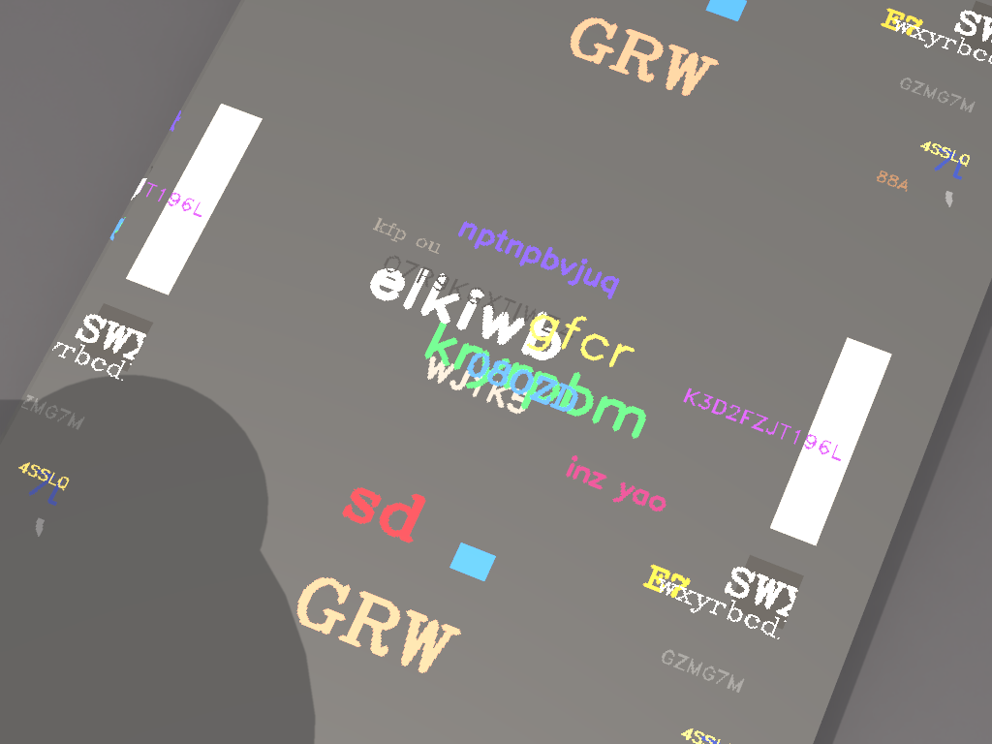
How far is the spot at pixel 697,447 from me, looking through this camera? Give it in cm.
45.4
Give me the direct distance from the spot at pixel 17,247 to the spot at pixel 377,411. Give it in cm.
7.6
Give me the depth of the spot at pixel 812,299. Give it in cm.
46.7
